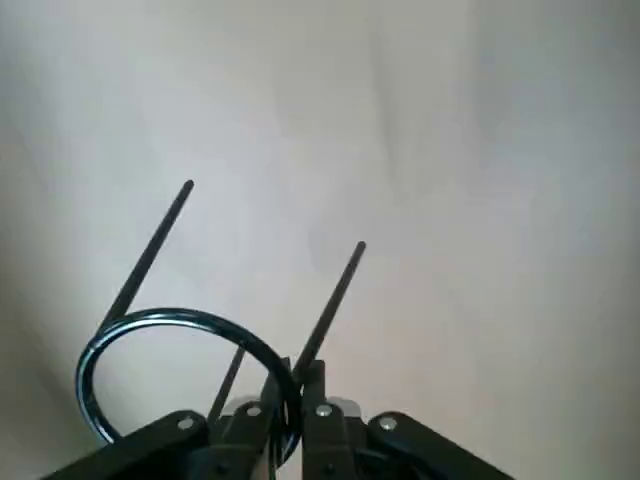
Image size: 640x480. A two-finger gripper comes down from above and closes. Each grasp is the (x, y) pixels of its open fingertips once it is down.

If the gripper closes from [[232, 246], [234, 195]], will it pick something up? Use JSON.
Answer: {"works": false, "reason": "misses"}

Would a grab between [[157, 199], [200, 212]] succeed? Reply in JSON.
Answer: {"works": true}

